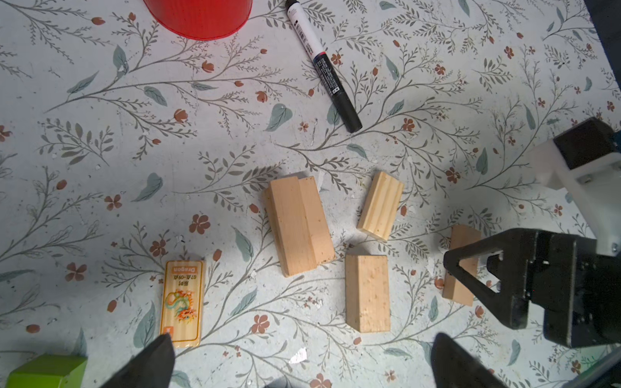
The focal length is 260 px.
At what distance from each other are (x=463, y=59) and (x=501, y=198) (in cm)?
17.2

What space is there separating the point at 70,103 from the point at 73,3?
88 mm

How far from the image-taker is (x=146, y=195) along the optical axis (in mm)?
214

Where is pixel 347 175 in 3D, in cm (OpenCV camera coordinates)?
(3.8, -1.7, 27.1)

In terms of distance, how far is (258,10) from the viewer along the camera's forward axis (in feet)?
0.905

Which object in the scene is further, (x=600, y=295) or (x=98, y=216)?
(x=98, y=216)

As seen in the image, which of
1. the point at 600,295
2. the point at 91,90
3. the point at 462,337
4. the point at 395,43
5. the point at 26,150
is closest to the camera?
the point at 600,295

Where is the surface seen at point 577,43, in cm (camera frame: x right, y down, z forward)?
(41.6, -22.0, 42.4)

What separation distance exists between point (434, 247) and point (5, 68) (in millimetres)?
414

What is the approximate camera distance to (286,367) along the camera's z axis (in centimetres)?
22.1

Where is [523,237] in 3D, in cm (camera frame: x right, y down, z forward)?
(15.1, 2.9, 18.9)

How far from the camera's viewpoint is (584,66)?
41.7cm

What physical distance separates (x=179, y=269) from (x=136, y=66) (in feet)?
0.569

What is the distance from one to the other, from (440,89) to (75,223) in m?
0.393

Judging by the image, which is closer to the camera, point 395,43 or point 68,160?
point 68,160

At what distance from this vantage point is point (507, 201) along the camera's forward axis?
12.82 inches

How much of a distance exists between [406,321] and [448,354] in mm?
195

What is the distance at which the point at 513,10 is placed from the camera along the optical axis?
395mm

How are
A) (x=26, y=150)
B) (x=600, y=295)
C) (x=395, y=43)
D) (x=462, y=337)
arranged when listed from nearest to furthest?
(x=600, y=295)
(x=26, y=150)
(x=462, y=337)
(x=395, y=43)

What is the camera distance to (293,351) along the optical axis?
0.225 m

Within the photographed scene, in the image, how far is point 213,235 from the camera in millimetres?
223

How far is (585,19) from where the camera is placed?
441 mm

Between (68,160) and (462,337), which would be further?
(462,337)
